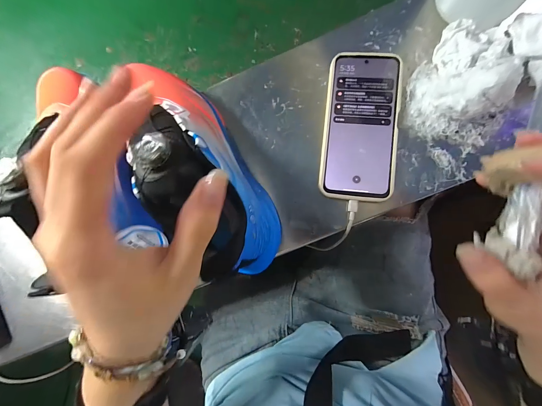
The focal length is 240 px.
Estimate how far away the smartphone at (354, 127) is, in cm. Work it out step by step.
Edges: (366, 52), (354, 201)
Actual size across the line of sight ≈ 17.5 cm
Size in the image = √((366 − 354)² + (201 − 52)²) = 149 px
Distance from the camera = focal length × actual size ÷ size in the image = 240 × 17.5 ÷ 149 = 28.2 cm
